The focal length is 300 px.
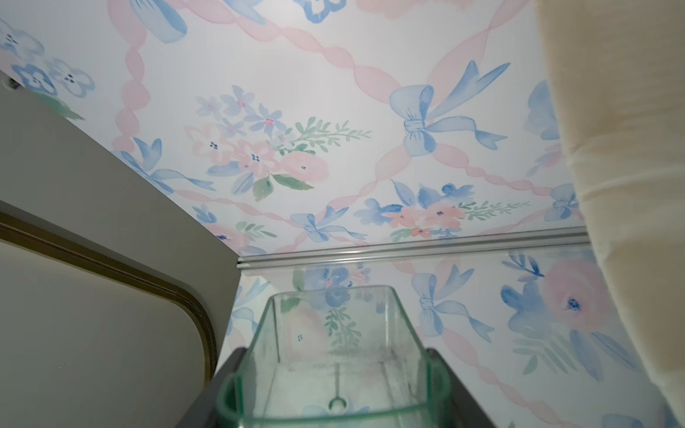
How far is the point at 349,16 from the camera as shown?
33.2 centimetres

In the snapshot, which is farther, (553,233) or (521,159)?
(553,233)

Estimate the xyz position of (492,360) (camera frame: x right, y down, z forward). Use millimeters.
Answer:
(322, 291, 651)

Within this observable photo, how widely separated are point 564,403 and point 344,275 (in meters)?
0.524

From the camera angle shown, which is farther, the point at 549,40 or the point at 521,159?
the point at 521,159

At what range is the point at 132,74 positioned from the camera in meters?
0.408

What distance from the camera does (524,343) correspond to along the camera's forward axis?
0.648 m

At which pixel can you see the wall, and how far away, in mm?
(304,91), 423 mm

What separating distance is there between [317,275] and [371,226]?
235 mm

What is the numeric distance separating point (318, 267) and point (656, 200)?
2.647 feet

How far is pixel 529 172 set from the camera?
1.750 ft

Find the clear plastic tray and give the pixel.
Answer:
[335,370]

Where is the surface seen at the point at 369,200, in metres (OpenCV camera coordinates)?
(0.058, -0.030, 0.644)

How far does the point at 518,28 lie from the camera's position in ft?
1.066

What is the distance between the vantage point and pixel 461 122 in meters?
0.452

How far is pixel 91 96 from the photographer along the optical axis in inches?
17.37

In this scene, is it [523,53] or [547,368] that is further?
[547,368]

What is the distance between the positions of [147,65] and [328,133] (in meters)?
0.269

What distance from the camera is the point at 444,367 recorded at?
0.084 meters
